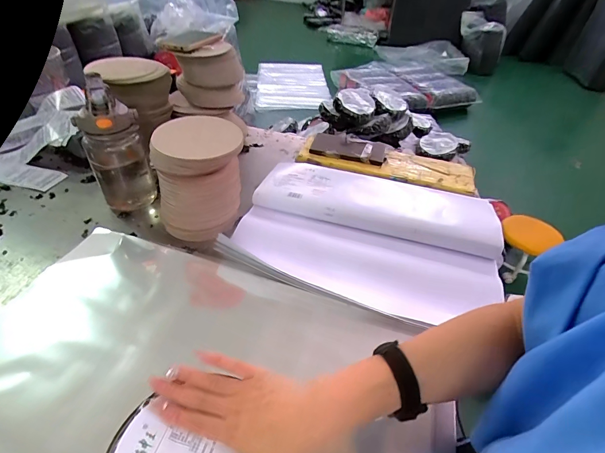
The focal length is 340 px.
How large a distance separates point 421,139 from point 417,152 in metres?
0.091

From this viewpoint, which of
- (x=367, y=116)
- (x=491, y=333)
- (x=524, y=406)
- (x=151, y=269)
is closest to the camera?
(x=524, y=406)

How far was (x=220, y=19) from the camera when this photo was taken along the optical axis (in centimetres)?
193.2

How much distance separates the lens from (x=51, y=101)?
89.8 centimetres

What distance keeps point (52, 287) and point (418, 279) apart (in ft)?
1.946

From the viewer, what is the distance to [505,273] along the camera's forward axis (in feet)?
4.752

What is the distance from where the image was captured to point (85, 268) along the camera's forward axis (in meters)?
0.561

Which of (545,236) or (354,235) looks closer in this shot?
(354,235)

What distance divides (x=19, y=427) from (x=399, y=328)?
0.495 meters

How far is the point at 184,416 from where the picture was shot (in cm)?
34.8

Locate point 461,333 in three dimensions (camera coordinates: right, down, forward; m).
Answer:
(0.164, 0.110, 0.347)

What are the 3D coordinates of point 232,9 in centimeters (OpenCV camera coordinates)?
(-38.5, -119.8, 186.3)

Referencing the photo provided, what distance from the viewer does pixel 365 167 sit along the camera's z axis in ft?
2.645

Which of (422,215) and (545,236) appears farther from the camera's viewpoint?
(545,236)

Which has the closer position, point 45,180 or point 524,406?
point 524,406

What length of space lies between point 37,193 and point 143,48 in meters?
1.234

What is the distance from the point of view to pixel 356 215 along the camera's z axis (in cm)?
67.9

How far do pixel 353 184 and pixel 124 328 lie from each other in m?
0.515

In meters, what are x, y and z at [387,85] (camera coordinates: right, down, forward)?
(0.641, -1.071, 2.557)

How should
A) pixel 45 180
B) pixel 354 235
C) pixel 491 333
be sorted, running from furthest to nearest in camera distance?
1. pixel 45 180
2. pixel 354 235
3. pixel 491 333

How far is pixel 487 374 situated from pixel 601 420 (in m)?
0.154

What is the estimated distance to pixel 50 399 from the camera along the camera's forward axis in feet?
1.305

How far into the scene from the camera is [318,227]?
676 mm
